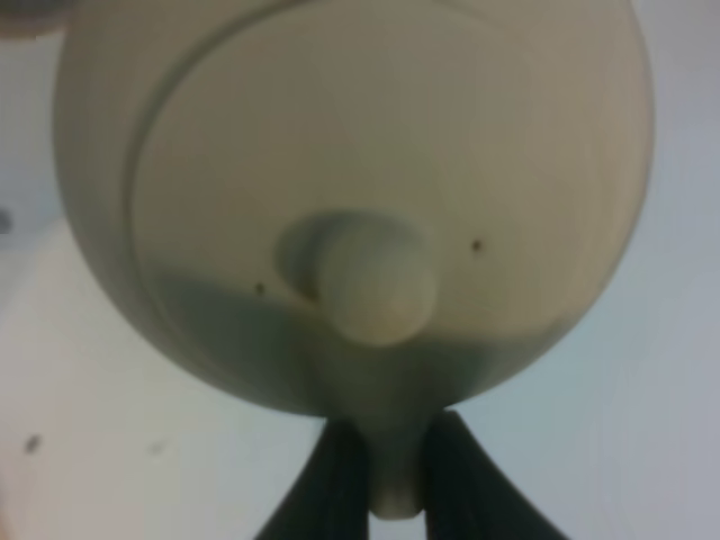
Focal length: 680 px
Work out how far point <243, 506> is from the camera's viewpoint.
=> It's roughly 0.502m from the lens.
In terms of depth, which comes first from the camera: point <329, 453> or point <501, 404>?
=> point <329, 453>
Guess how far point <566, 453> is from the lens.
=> Close to 0.498m.
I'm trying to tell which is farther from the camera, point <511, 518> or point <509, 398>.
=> Point <509, 398> is farther.
